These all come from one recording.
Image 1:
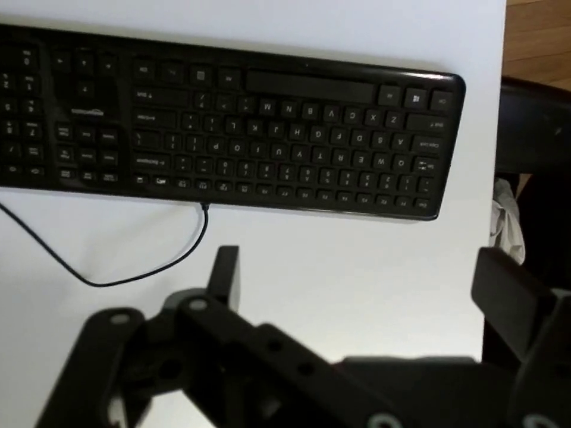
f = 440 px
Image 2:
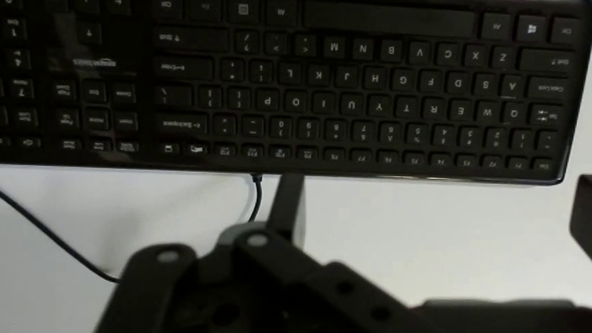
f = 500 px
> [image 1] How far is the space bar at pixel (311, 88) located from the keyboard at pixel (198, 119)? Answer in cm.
about 10.2 centimeters
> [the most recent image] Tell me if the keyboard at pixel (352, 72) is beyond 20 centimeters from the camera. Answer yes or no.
yes
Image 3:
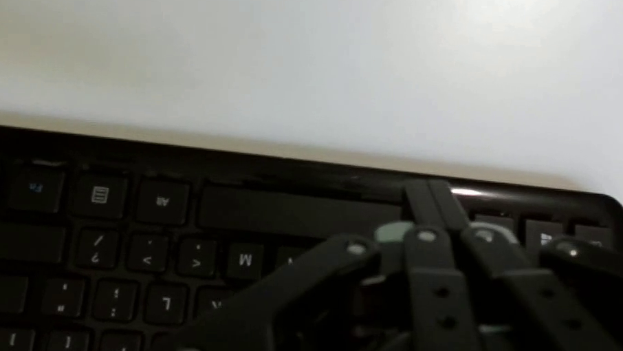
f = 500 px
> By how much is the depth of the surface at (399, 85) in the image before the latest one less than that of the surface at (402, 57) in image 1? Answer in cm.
6.1 centimeters
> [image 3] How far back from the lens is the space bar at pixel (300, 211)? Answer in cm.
about 21.0 centimeters
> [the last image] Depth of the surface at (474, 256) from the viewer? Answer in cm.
about 11.9 centimeters
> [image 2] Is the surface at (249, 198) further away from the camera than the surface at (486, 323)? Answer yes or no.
yes
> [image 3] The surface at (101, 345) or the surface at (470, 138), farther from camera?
the surface at (470, 138)
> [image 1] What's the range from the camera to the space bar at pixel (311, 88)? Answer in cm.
about 37.9 centimeters
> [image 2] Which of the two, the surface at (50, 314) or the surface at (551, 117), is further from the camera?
the surface at (50, 314)
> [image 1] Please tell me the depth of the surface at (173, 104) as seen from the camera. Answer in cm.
about 37.4 centimeters
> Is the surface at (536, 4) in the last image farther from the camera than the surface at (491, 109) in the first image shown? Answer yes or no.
no
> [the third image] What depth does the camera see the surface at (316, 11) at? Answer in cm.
about 23.5 centimeters
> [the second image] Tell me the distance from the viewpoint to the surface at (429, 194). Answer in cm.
about 38.5 centimeters
